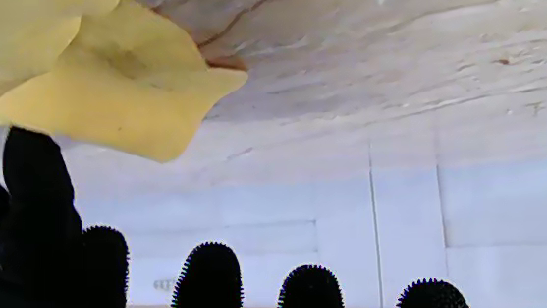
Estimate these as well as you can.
How far off is the point at x=545, y=210 from whoever took this picture?
Close to 0.420 m.
Let me know the depth of the point at x=496, y=304.
Estimated at 0.420 m.
Could you check if the point at x=242, y=189 is closer to the camera than 1.1 m?
yes
depth from camera for the point at x=515, y=295
That's 0.417 m.
What depth does the camera see the point at x=287, y=173 at?
It's roughly 0.436 m from the lens.
Which is more close to camera, the point at x=351, y=292 or the point at x=329, y=84?
The point at x=329, y=84 is nearer.
